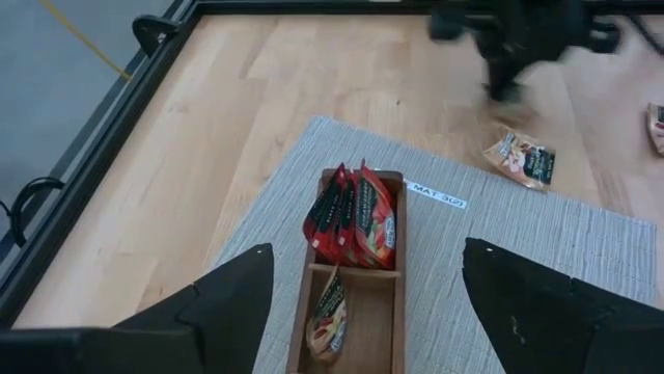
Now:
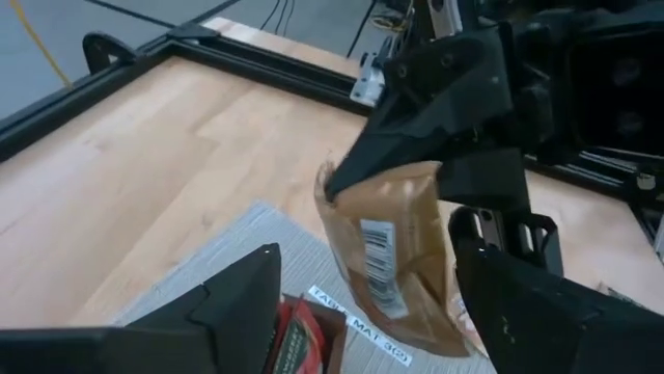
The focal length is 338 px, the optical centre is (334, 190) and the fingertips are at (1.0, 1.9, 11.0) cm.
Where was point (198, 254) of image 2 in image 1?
[281, 166]
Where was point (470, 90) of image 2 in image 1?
out of view
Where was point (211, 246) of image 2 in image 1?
[289, 159]
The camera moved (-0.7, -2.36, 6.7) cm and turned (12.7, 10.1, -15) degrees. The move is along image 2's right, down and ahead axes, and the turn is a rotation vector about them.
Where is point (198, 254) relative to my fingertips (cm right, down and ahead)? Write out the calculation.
Match in image 1: (281, 166)
Lens distortion: small
With the camera's turn undone = (281, 166) rotated by (-12.7, -10.1, 15) degrees = (216, 220)
Parallax in y = 220 - 254 = -34 px
Pixels from centre = 220 - 190 = 30 px
Depth = (focal length × move down - pixels from centre × move ahead) / parallax = (338 × (-2.36) - 30 × 6.7) / (-34) = (-797.68 - 201) / (-34) = -998.68 / (-34) = 29.4 cm
Right of the camera = (x - centre x) × depth / focal length = (198 - 334) × 29.4 / 338 = -11.8 cm
Down from the camera = (y - centre y) × depth / focal length = (254 - 190) × 29.4 / 338 = 5.6 cm
Offset = (right, down, depth) - fingertips = (-11.8, 5.6, 29.4) - (1.0, 1.9, 11.0) = (-12.8, 3.7, 18.4) cm
Between the fingers? no
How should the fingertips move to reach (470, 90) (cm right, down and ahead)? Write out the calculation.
Match in image 1: out of view, so can't triangulate
Depth ≈ 12.3 cm
Right of the camera = (x - centre x) × depth / focal length = (470 - 334) × 12.3 / 338 = 4.9 cm
Down from the camera = (y - centre y) × depth / focal length = (90 - 190) × 12.3 / 338 = -3.6 cm
Offset = (right, down, depth) - fingertips = (4.9, -3.6, 12.3) - (1.0, 1.9, 11.0) = (3.9, -5.5, 1.3) cm
Between the fingers? no
